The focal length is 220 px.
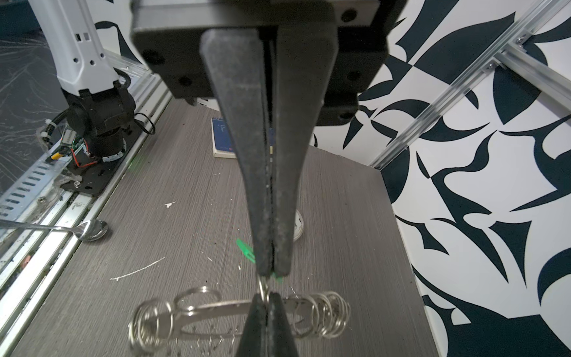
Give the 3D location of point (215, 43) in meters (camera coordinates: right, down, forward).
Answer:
(-0.023, -0.041, 0.069)

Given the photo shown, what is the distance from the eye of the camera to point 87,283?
0.30 metres

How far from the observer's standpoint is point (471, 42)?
57.7 centimetres

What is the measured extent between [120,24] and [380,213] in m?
0.86

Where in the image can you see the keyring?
(204, 308)

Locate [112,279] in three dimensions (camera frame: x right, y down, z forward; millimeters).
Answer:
(-265, 144, 315)

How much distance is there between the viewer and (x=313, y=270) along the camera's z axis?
472 millimetres

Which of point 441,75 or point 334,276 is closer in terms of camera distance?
point 334,276

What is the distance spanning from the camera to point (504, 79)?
563 millimetres

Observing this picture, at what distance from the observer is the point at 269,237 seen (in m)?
0.08

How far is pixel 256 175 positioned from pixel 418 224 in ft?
2.31

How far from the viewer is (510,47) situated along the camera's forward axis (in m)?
0.54

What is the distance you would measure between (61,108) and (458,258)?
93.2cm

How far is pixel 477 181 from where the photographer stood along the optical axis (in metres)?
0.56

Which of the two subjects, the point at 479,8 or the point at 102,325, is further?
the point at 479,8

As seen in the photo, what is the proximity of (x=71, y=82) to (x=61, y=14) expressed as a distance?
0.252ft

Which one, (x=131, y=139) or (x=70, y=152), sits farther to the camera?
(x=131, y=139)

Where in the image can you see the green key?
(245,250)

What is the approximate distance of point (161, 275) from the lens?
345 millimetres
